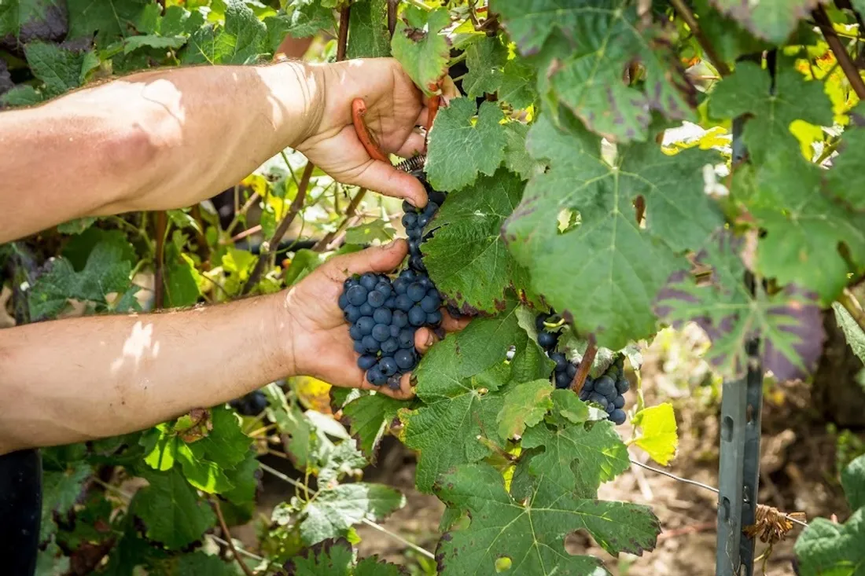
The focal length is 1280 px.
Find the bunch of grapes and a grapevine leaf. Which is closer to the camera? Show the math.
Bunch of grapes: at (591, 387), depth ≈ 118.3 cm
Grapevine leaf: at (607, 229), depth ≈ 95.8 cm
Comparison: 95.8 < 118.3
Closer: grapevine leaf
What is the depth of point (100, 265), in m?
1.50
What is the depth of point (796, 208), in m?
0.89
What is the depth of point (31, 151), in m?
1.15
